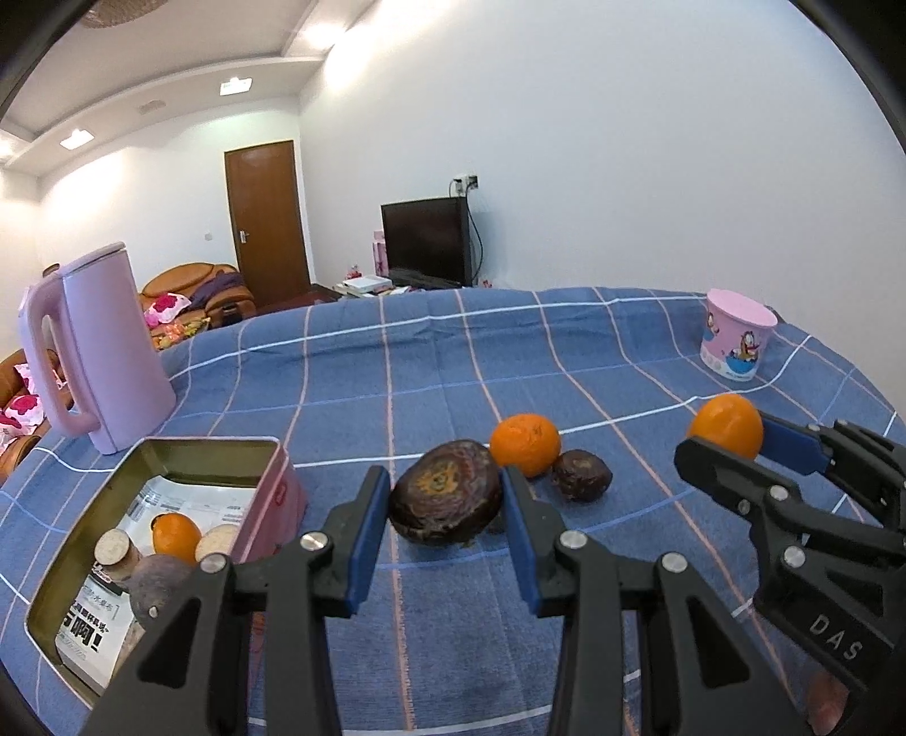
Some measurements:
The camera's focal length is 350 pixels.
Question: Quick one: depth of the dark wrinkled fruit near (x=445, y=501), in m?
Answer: 0.106 meters.

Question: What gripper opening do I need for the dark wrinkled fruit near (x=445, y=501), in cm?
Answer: roughly 4.0 centimeters

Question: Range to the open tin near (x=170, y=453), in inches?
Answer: That's 8.1 inches.

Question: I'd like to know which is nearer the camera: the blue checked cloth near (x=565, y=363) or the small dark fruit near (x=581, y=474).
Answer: The small dark fruit.

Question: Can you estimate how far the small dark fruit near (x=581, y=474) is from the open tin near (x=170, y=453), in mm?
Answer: Approximately 298 millimeters.

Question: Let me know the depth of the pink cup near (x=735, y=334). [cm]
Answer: 28.4 centimeters.

